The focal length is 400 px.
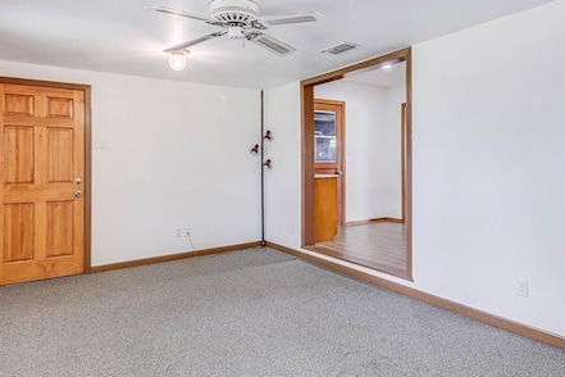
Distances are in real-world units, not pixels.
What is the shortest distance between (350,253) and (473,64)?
267 cm

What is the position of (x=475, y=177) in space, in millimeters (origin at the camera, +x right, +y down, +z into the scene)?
(1565, -88, 3158)

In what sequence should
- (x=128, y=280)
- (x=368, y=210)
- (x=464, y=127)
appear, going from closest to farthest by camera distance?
(x=464, y=127) → (x=128, y=280) → (x=368, y=210)

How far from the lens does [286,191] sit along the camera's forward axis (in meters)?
5.59

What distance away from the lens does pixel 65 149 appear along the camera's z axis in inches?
182

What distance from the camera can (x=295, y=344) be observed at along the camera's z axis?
2.82 meters

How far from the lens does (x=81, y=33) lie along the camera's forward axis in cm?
339

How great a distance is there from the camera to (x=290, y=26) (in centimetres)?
311

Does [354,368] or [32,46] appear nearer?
[354,368]

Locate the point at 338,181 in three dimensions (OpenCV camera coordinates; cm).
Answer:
(101, -13, 709)

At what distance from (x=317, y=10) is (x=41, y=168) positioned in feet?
11.3

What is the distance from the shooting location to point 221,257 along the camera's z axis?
17.8 ft

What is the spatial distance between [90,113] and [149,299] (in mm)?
2279

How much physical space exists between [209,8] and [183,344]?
2.32m

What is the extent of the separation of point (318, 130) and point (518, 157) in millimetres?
4303

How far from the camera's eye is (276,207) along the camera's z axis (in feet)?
19.0

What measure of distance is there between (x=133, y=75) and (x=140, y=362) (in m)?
3.45

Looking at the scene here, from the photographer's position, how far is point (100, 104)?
15.7ft

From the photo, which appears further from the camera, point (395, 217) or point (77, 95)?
point (395, 217)

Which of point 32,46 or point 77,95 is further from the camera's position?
point 77,95

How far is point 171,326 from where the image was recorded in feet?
10.5

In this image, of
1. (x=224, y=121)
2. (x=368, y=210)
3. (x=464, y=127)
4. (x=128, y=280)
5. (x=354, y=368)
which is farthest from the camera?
(x=368, y=210)

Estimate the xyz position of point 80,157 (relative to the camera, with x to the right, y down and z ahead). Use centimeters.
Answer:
(-228, -36, 469)
